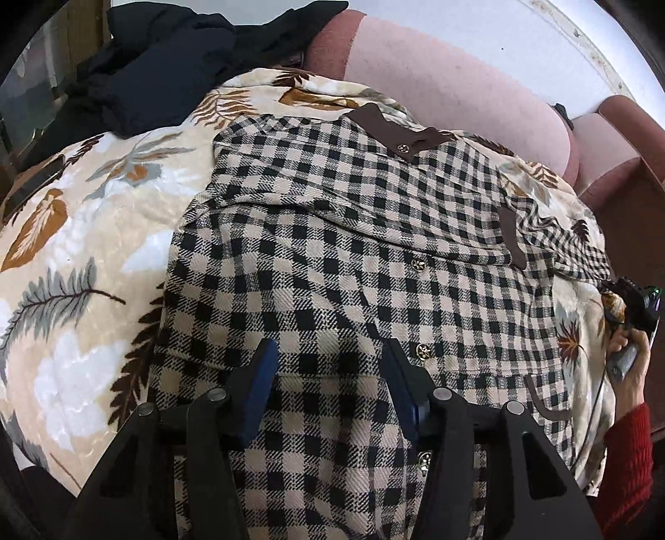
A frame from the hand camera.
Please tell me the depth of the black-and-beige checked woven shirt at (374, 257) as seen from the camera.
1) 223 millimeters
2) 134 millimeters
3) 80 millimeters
1

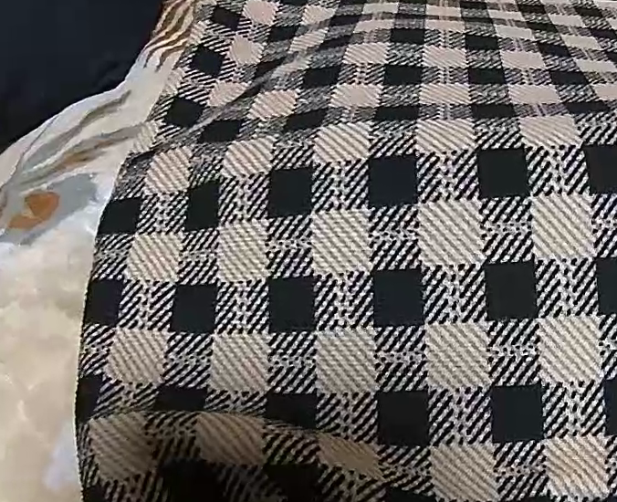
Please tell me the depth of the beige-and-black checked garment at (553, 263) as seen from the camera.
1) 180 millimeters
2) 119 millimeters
2

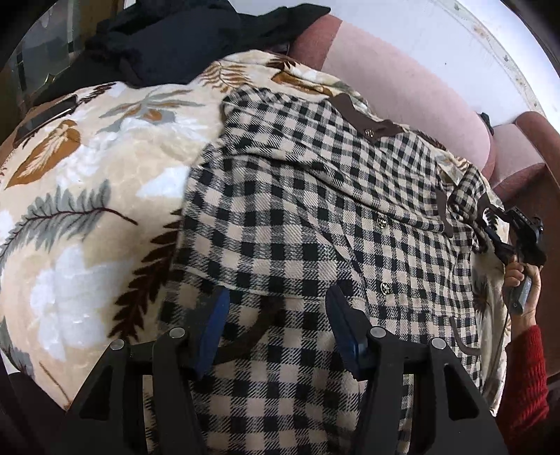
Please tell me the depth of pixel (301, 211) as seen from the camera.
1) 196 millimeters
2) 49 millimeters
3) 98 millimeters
1

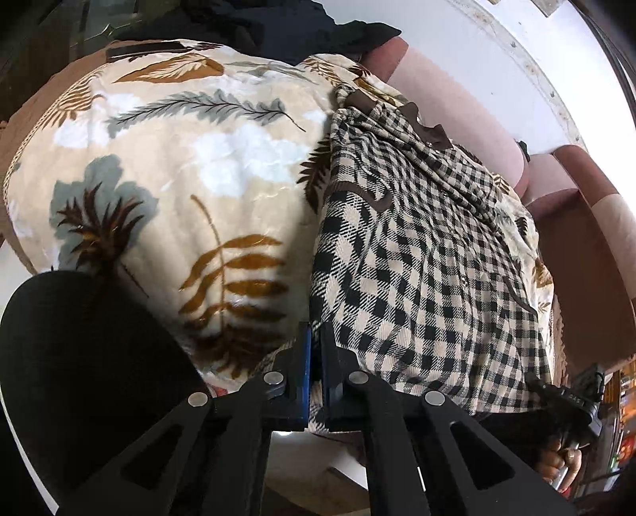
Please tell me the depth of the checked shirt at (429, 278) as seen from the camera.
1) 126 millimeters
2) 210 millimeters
2

